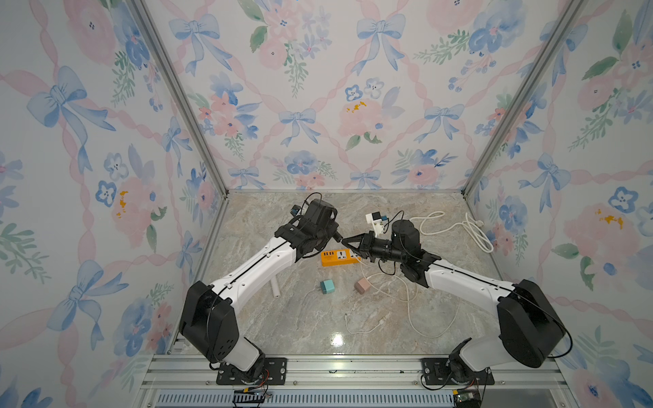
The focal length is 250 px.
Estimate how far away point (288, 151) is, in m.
1.093
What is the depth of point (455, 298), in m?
0.899
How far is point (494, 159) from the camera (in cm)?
107.1
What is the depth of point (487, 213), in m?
1.112
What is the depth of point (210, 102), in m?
0.931
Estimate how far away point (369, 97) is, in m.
0.922
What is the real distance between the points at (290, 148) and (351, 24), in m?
0.488
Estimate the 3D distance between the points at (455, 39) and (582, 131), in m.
0.446
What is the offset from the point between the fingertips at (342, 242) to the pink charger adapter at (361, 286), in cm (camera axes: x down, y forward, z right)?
17.0, 11.5, 7.1
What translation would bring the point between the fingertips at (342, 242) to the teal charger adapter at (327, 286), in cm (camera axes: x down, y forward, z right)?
16.8, 11.3, -4.9
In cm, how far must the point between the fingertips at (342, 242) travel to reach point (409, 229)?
22.3
